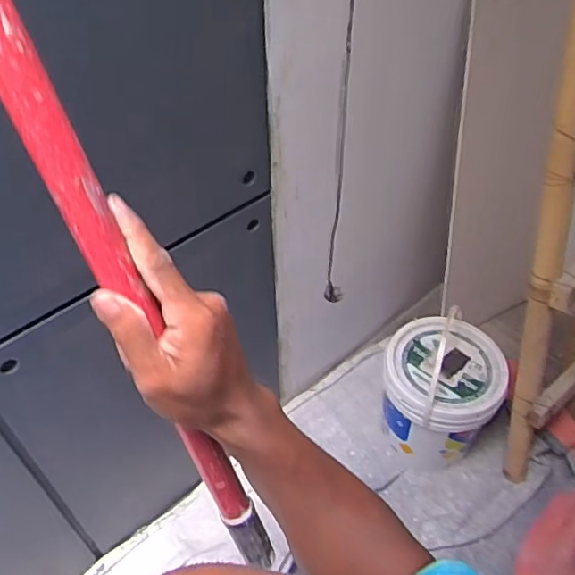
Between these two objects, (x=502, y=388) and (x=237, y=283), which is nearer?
(x=237, y=283)

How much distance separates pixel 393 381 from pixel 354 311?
28.0 centimetres

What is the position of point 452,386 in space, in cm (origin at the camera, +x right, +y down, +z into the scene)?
(40.1, 24.0, 141.1)

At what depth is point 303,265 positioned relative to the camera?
1.263m

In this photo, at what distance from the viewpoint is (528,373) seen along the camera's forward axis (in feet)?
4.433

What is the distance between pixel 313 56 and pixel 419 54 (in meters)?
0.544

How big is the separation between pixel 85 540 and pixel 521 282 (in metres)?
1.202

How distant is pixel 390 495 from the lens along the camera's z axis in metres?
1.496

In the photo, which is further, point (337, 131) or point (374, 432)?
point (374, 432)

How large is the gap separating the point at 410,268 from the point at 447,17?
2.163 ft

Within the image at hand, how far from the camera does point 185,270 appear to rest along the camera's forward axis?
1.137 m

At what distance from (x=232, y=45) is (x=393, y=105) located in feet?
2.279

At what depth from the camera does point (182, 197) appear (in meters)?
0.980

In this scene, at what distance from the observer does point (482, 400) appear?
1.411m

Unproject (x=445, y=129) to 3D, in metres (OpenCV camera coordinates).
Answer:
(0.387, -0.387, 1.421)

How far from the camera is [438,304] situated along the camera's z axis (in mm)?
1693

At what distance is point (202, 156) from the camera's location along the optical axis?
3.173 ft

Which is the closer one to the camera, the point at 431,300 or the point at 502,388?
the point at 502,388

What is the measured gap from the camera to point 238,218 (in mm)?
1093

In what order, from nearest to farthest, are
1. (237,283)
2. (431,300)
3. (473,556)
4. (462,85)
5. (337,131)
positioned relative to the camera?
(337,131)
(237,283)
(462,85)
(473,556)
(431,300)

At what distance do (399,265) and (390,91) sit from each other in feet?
1.554

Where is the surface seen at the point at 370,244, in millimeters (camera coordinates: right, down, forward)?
(239, -124, 1659)

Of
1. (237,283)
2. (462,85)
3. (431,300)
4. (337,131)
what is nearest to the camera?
(337,131)
